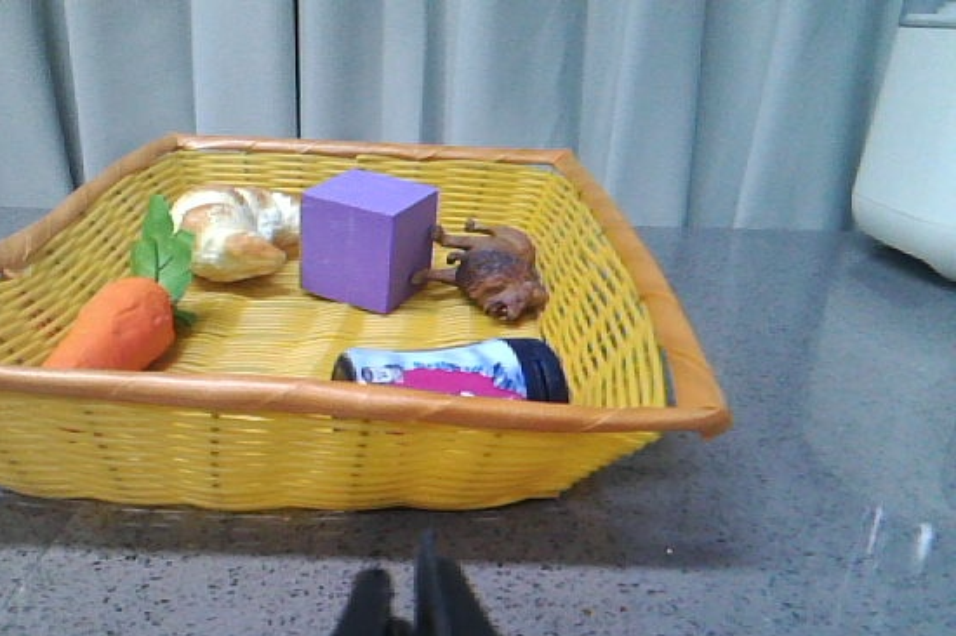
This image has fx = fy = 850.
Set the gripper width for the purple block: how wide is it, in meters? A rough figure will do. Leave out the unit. 0.08
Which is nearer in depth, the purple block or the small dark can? small dark can
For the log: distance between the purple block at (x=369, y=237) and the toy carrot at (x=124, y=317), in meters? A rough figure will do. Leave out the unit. 0.15
